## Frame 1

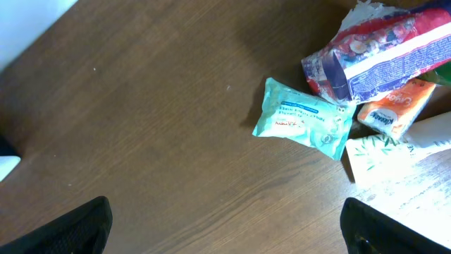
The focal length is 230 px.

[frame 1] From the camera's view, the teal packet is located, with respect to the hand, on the right.
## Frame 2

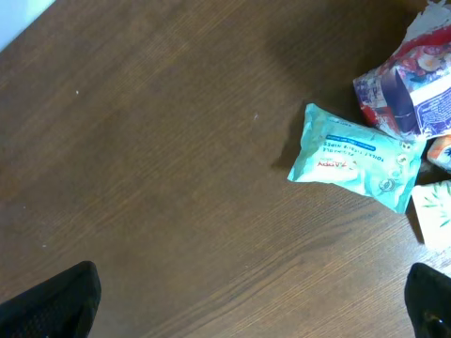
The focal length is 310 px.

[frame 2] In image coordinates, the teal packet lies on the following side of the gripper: right.
